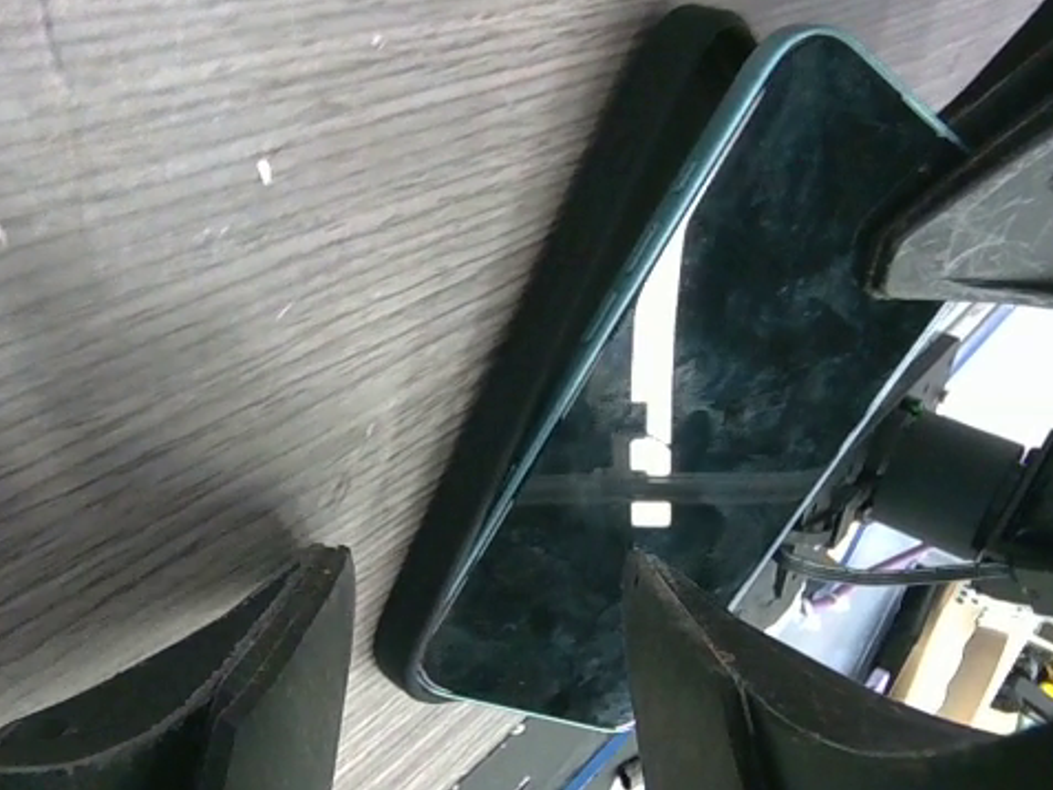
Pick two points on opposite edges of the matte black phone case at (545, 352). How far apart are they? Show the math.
True size ≈ 14.4 cm
Edge pixels: (389, 676), (712, 9)
Apparent size = √((712 − 389)² + (676 − 9)²) = 741 px
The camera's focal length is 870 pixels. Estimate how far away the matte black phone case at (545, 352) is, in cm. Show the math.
Distance = focal length × true size / apparent size = 870 × 14.4 / 741 = 16.9 cm
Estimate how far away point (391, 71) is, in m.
0.12
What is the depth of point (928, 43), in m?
0.29
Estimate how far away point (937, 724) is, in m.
0.07
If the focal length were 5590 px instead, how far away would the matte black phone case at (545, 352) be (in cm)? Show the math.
Distance = focal length × true size / apparent size = 5590 × 14.4 / 741 = 108.6 cm
